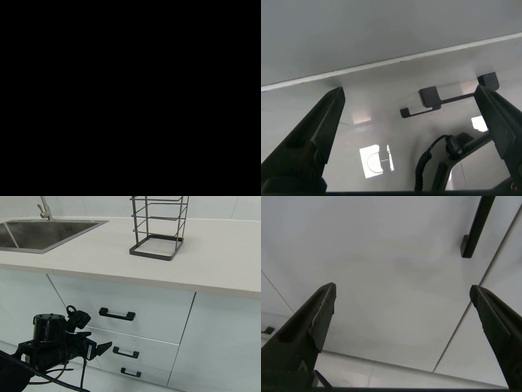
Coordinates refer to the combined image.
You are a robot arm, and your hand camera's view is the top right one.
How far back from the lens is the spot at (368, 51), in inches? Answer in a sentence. The z-distance from the camera to the spot at (368, 51) is 3.9 inches.
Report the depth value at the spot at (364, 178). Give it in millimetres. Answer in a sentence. The camera is separated from the spot at (364, 178) by 595 millimetres.
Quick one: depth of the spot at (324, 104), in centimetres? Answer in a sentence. The spot at (324, 104) lies at roughly 10.7 centimetres from the camera.
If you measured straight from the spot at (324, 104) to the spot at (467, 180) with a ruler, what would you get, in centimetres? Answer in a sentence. As the crow flies, the spot at (324, 104) to the spot at (467, 180) is 40.5 centimetres.
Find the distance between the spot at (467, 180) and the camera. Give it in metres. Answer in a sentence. Looking through the camera, the spot at (467, 180) is about 0.398 metres away.
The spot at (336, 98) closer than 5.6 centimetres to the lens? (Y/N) N
